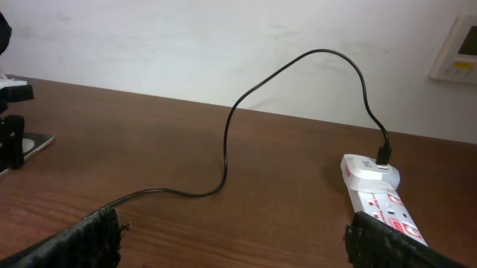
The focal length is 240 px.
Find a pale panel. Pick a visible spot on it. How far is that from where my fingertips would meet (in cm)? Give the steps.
Where the fingertips would meet: pixel (235, 221), depth ~ 9.5 cm
Pale panel: pixel (458, 48), depth ~ 48.7 cm
Ahead = object depth - fingertip depth = 48.7 - 9.5 = 39.2 cm
Right of the fingertips ~ 45.2 cm
Down from the fingertips ~ -20.6 cm
Straight-line distance = sqrt(ahead**2 + right**2 + down**2) = sqrt(39.2**2 + 45.2**2 + (-20.6)**2) = 63.3 cm
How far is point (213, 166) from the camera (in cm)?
40.9
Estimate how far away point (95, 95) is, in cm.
62.2
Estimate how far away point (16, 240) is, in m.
0.26
